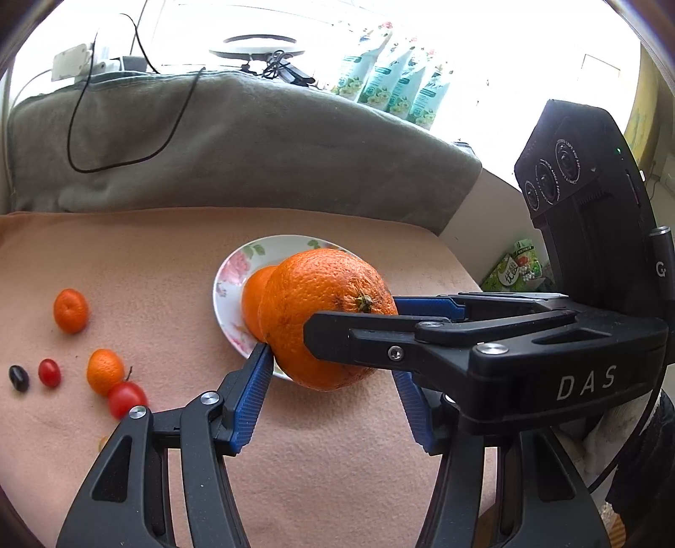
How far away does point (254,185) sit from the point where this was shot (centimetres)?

Roughly 31.3 cm from the viewpoint.

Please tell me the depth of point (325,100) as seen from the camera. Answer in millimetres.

It's 270 mm away.

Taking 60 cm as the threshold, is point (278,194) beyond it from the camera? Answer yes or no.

No

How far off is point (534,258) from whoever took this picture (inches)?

Point (534,258) sits about 23.9 in away.

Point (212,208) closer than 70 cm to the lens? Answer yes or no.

Yes

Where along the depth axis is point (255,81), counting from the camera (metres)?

Close to 0.232 m.

